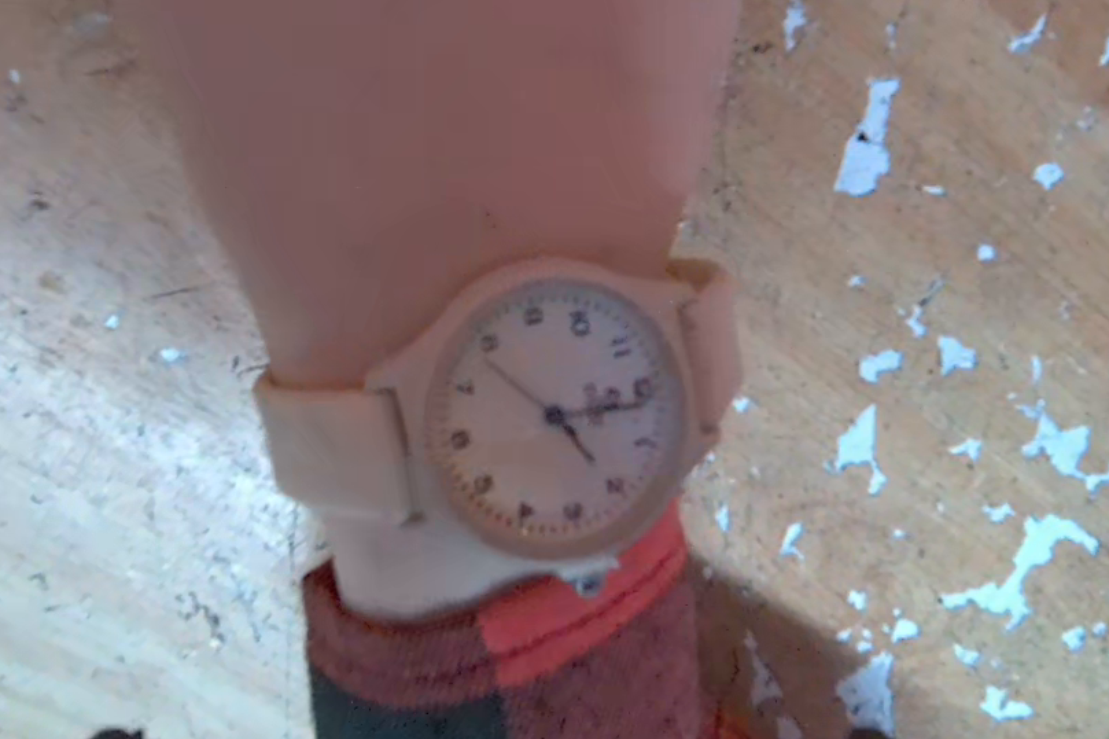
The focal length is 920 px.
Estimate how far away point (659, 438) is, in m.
0.103
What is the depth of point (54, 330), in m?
0.138
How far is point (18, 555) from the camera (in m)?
0.146
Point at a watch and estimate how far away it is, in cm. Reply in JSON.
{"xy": [535, 423], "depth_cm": 10.0}
